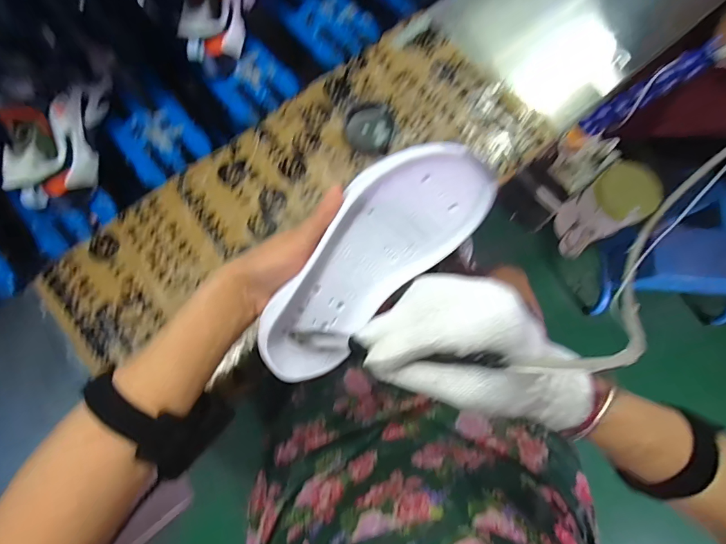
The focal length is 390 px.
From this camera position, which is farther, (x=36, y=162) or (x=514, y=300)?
(x=36, y=162)

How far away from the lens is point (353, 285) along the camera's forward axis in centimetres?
31.7

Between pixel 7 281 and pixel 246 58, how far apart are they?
0.402 meters

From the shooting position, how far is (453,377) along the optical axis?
252 mm

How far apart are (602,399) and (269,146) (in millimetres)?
409

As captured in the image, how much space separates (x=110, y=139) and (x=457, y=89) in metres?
0.439

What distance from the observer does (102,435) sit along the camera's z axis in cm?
25.3

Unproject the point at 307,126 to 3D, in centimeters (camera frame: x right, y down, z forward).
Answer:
(-6.6, -17.3, 46.9)

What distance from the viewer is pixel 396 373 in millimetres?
267

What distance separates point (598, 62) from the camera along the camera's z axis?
0.885 metres

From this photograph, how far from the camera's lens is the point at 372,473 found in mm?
418

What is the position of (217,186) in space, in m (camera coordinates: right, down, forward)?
(-0.167, -0.098, 0.452)

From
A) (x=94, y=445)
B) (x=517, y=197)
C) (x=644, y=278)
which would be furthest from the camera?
(x=644, y=278)

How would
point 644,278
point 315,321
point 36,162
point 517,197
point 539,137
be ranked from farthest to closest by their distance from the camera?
point 644,278 > point 517,197 > point 539,137 > point 36,162 > point 315,321

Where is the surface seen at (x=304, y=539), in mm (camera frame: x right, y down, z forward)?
(-55, 254, 373)

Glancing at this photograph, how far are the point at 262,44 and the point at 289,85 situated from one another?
0.248ft

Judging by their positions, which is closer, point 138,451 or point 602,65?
point 138,451

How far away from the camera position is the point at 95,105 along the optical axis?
1.551ft

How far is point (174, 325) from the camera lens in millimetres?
285

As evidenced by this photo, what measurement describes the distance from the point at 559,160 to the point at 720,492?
368mm

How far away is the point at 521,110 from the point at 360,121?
194mm

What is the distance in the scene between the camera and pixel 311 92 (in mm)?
478
